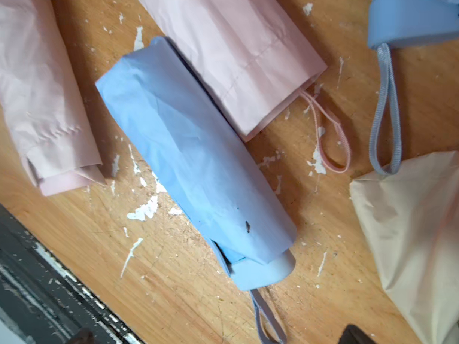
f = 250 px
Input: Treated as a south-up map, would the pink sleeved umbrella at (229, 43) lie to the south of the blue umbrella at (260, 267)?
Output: Yes
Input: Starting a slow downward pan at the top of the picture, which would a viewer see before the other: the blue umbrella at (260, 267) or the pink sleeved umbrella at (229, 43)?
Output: The pink sleeved umbrella
